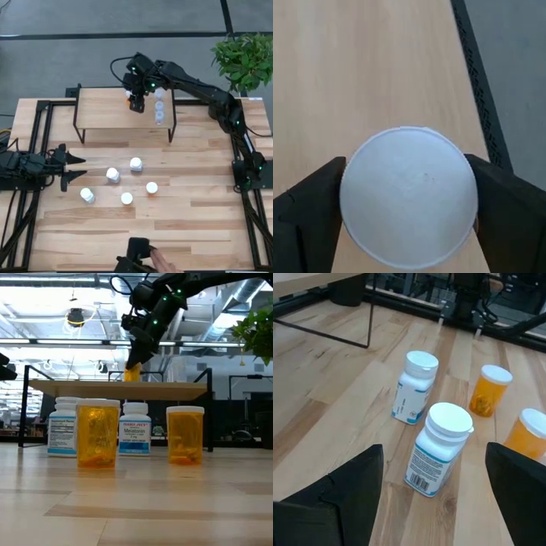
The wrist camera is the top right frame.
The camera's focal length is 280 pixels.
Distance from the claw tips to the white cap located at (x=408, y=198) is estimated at 22 millimetres.
